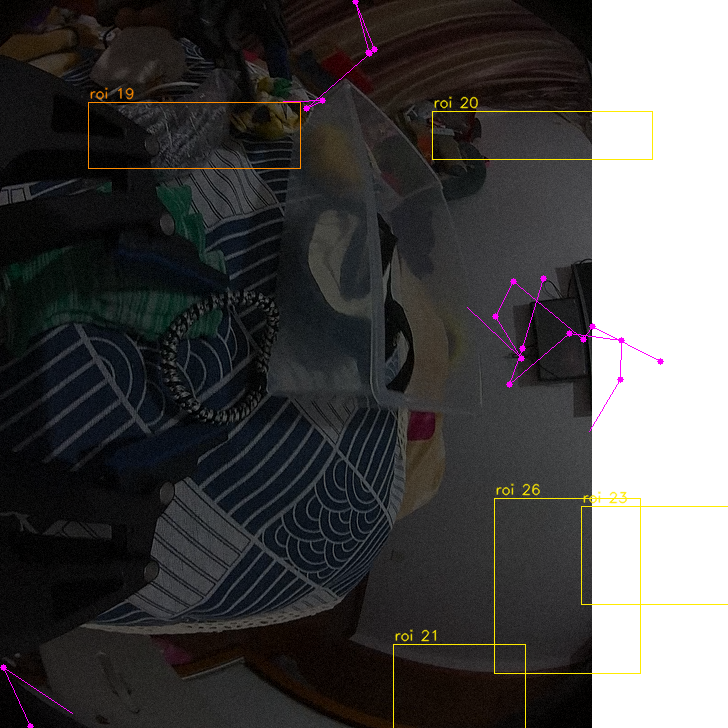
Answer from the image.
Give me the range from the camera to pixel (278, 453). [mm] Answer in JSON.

{"estimate_mm": 140}

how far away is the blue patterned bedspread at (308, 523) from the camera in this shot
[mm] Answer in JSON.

{"estimate_mm": 141}

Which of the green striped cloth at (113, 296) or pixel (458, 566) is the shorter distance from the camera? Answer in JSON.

{"estimate": "green striped cloth at (113, 296)"}

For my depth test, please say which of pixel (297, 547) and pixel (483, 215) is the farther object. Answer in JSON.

{"estimate": "pixel (483, 215)"}

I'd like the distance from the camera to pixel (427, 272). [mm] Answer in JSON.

{"estimate_mm": 243}

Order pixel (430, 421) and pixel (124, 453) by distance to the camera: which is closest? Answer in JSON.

{"estimate": "pixel (124, 453)"}

